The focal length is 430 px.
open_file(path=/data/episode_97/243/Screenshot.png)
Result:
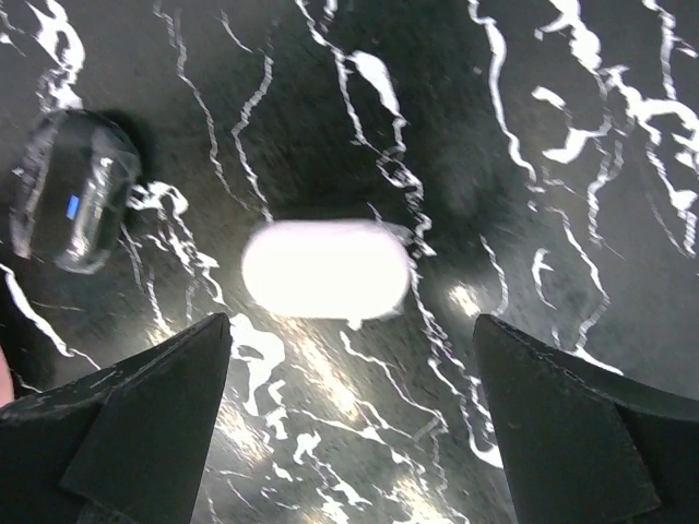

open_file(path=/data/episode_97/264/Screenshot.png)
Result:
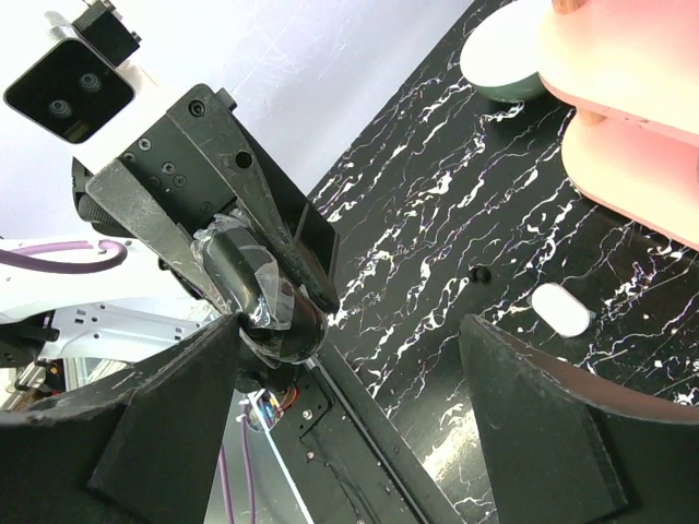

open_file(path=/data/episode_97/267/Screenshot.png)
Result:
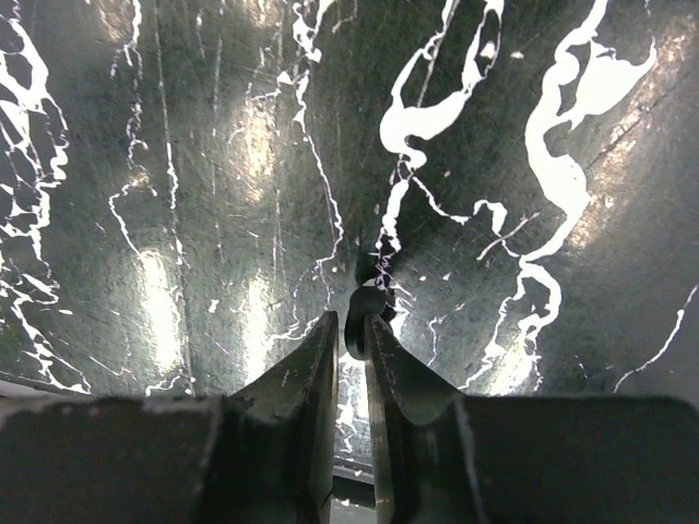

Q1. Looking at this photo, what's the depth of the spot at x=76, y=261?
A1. About 17.7cm

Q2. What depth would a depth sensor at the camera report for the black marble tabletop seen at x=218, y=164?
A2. About 14.0cm

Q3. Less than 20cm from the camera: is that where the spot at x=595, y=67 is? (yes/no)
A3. Yes

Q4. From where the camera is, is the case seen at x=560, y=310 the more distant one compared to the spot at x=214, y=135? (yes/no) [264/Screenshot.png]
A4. Yes

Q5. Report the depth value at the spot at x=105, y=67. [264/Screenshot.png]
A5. About 18.7cm

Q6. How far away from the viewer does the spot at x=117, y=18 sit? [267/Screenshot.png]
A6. About 11.9cm

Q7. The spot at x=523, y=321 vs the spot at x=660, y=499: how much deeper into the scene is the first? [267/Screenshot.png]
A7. About 12.7cm

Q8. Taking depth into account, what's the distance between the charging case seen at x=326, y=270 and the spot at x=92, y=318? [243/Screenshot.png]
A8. About 12.6cm

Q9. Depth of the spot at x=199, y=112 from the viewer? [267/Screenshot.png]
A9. About 13.1cm

